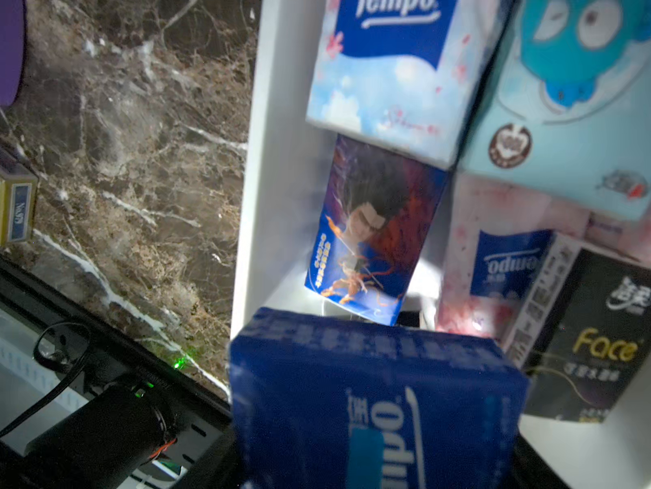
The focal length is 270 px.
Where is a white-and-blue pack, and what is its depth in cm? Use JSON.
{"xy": [366, 406], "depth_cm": 5.8}
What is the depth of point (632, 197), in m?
0.07
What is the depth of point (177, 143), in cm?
17.4
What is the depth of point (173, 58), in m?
0.16
